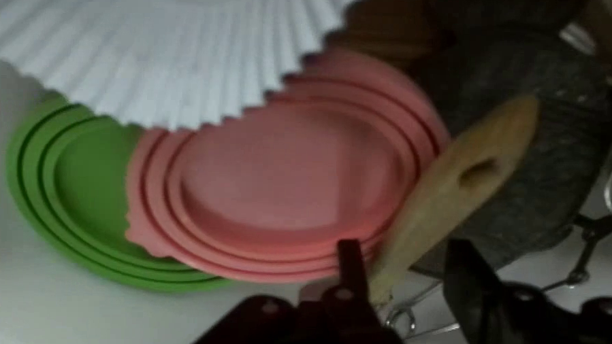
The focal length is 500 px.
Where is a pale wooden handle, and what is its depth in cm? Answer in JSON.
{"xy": [474, 167], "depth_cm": 13.9}
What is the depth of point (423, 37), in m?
0.136
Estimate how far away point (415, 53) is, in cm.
13.9
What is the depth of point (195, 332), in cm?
21.5
